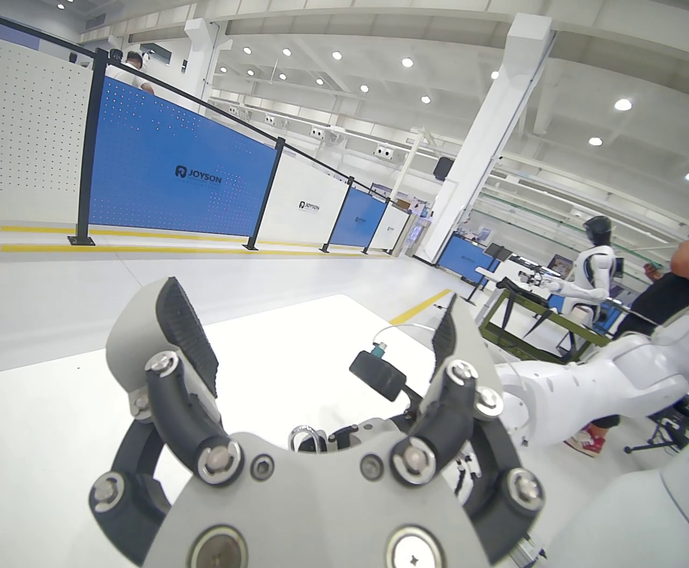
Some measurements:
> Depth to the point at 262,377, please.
1.5 feet
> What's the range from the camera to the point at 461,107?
21.0 feet
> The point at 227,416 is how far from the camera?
1.2 feet
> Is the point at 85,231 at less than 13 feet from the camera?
yep
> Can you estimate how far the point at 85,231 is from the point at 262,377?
6.4 feet
